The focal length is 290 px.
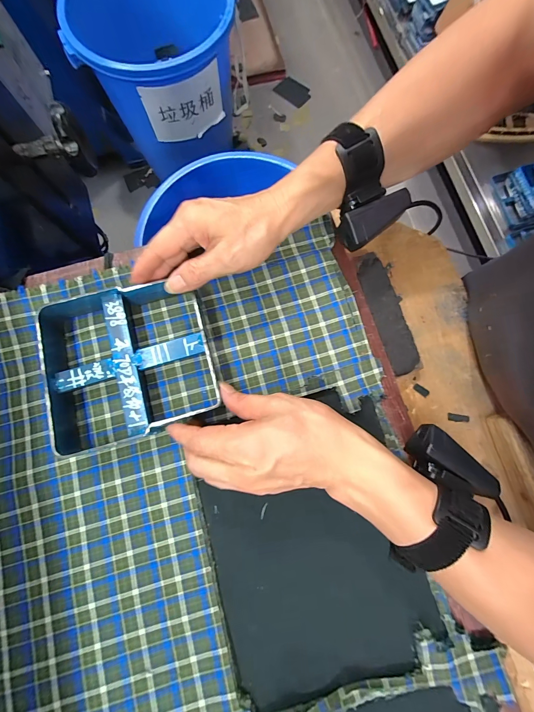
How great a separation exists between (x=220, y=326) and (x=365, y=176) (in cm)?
19.2

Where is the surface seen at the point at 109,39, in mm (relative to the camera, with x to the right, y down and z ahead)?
(-627, -1258, 1140)

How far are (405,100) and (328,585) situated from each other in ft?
1.401

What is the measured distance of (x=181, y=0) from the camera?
112.3 centimetres

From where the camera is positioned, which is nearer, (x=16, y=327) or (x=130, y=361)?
(x=130, y=361)

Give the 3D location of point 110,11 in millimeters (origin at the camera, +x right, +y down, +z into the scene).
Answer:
(-584, -1287, 1069)

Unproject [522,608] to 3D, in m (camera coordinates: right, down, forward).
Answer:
(0.161, 0.160, 0.181)

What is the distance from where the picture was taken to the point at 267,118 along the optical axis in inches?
61.10

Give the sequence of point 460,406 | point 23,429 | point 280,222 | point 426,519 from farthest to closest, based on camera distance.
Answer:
point 460,406, point 23,429, point 280,222, point 426,519

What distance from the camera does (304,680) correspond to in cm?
25.1

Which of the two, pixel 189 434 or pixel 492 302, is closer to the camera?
pixel 189 434

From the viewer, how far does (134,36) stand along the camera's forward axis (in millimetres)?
1160

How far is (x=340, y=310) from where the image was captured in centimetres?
30.3

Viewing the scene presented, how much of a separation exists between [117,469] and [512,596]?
1.048 ft

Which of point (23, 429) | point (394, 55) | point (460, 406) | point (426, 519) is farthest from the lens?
point (394, 55)

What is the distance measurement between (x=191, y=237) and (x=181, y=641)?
0.349 m

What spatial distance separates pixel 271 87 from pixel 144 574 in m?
2.144

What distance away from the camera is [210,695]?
0.792 feet

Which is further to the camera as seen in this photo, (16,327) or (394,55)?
(394,55)

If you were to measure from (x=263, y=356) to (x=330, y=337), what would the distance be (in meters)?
0.073

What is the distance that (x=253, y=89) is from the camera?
5.076 feet

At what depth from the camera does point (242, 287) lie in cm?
31.2

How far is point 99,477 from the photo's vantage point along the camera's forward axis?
0.274 meters
